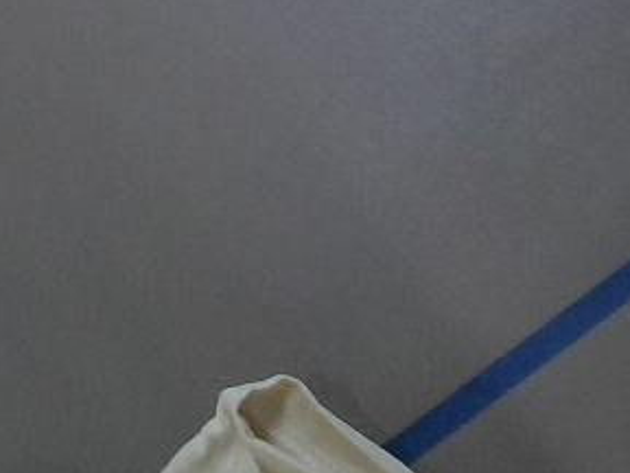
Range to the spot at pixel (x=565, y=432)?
30.8 cm
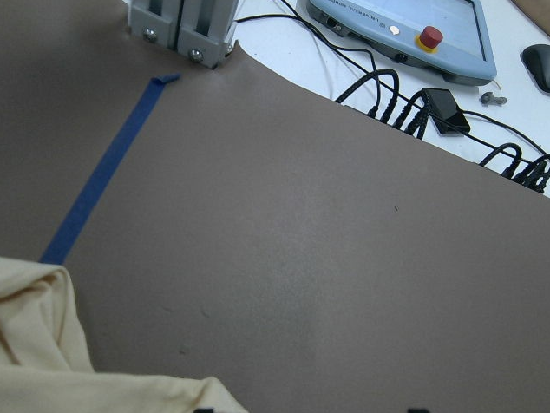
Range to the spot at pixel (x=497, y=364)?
25.4 cm
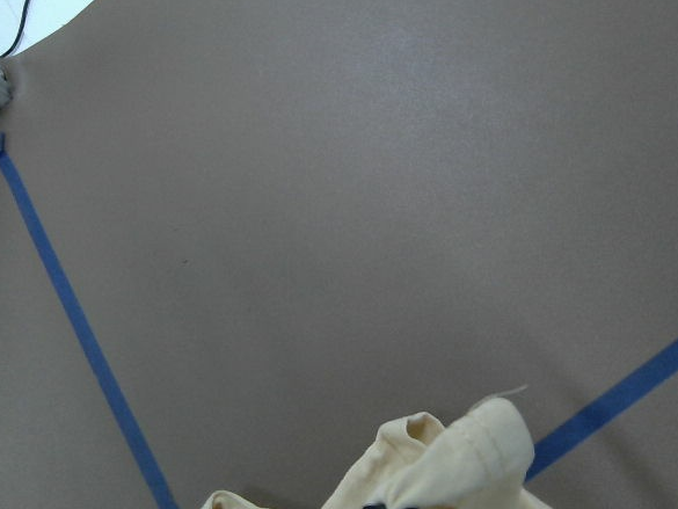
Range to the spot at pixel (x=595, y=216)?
25.0 cm
